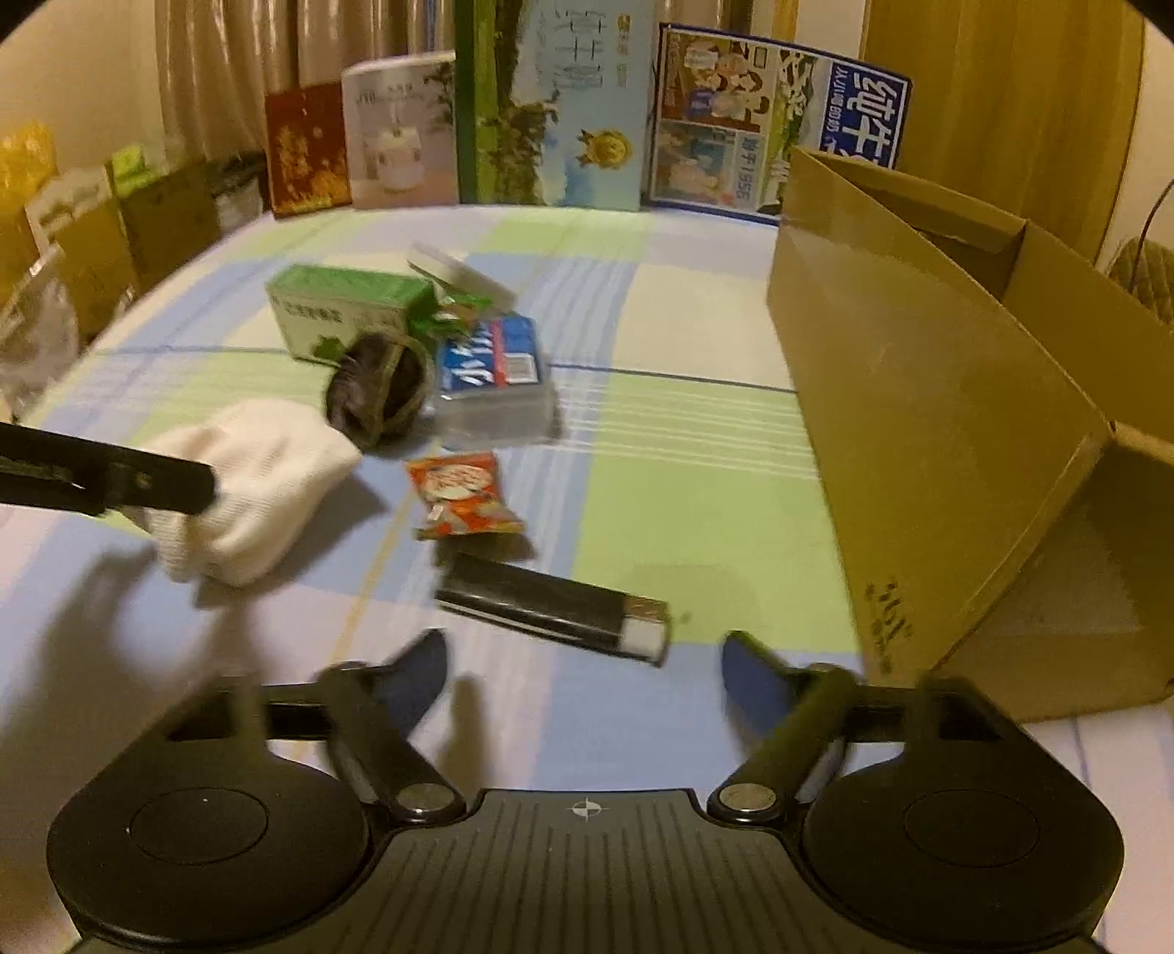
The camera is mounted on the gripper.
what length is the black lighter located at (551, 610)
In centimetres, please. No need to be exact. I'd put the black lighter located at (551, 610) at 8 cm.
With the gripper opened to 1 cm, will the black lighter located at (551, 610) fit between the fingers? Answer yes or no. no
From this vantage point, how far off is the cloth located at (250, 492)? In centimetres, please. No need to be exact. About 18 cm.
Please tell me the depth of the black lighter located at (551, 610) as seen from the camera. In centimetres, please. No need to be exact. Estimated at 18 cm.
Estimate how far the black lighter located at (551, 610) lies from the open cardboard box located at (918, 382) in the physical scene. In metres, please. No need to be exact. Best guess: 0.14 m.
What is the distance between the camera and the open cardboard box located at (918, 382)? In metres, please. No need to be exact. Its depth is about 0.15 m.
